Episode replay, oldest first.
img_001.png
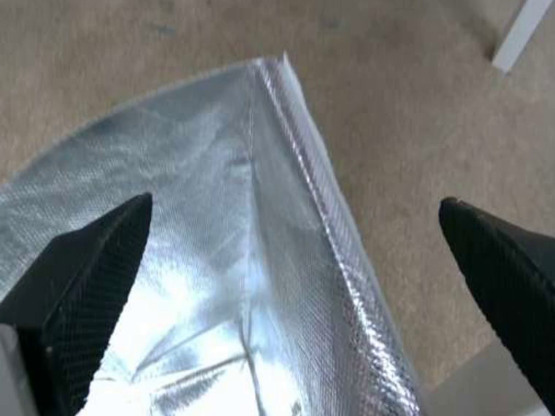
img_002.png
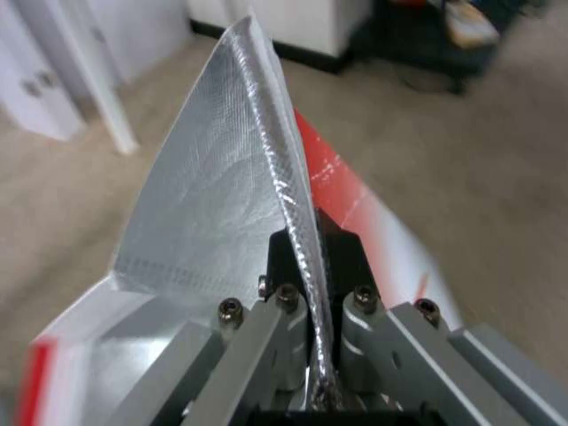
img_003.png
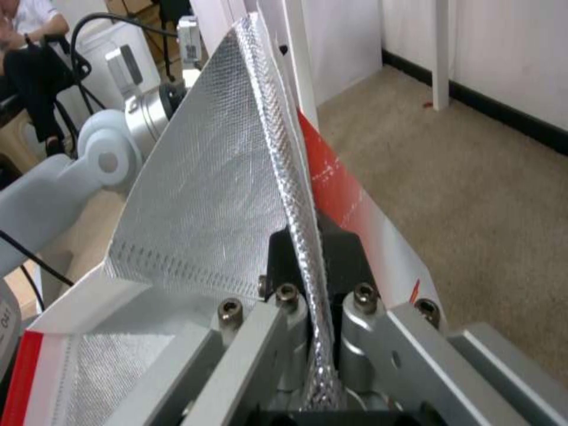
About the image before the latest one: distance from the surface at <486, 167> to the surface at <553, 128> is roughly 19.3 cm
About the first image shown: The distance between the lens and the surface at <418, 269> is 39.5 cm.
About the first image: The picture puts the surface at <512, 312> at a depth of 9.2 cm.
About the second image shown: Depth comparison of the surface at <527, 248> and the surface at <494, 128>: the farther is the surface at <494, 128>.
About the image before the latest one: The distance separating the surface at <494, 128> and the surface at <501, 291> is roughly 37.8 cm.
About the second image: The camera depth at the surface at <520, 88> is 77.8 cm.
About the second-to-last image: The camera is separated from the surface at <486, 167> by 65.4 cm.
